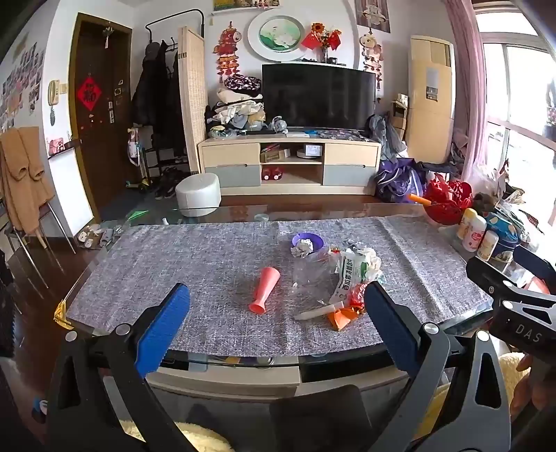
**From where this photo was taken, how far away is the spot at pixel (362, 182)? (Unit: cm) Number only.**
170.2

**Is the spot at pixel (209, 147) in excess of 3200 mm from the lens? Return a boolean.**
False

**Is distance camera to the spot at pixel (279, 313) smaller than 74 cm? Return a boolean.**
True

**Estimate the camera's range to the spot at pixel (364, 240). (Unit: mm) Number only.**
534

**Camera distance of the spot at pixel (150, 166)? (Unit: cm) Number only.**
194.4

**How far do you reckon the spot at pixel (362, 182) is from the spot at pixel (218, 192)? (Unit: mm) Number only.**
1167

